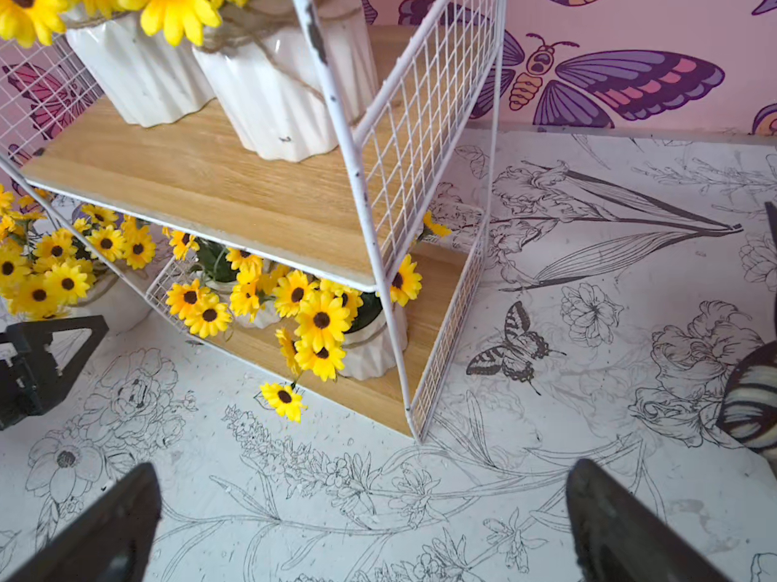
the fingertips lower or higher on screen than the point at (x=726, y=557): higher
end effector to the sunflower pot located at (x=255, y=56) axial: 14 cm
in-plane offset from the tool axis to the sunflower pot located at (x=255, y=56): 5 cm left, then 8 cm up
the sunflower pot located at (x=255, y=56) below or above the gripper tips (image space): above
